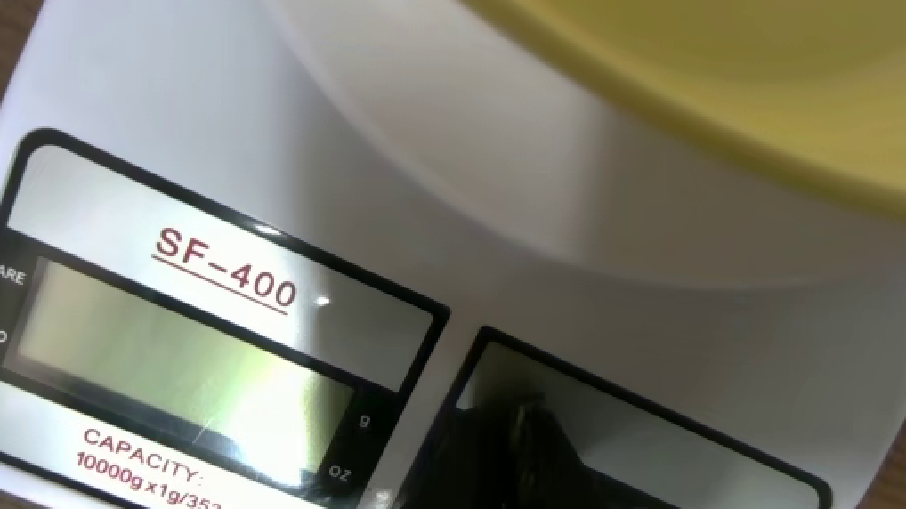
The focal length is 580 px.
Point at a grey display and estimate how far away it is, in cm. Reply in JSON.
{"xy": [187, 340], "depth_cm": 9.0}
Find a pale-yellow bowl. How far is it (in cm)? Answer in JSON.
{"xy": [737, 47], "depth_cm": 8.6}
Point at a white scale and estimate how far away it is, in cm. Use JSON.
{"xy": [152, 100], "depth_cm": 8.4}
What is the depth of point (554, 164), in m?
0.081
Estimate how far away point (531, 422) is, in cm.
8.7
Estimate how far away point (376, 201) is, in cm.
8.7
